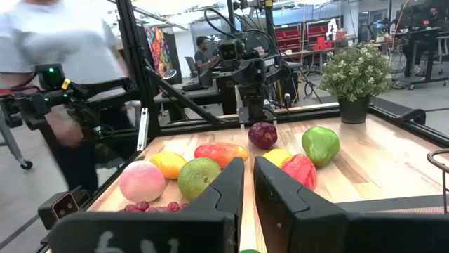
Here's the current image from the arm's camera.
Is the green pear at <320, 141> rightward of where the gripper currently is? yes
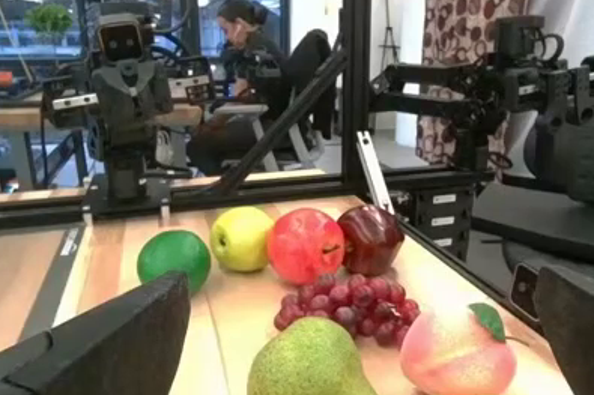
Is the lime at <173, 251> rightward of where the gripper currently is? no
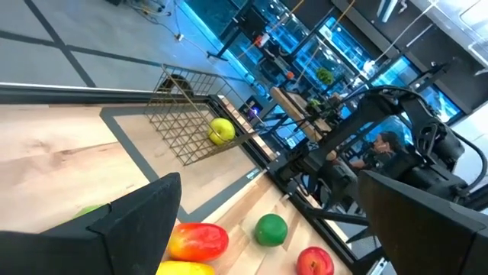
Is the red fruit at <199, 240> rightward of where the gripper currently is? no
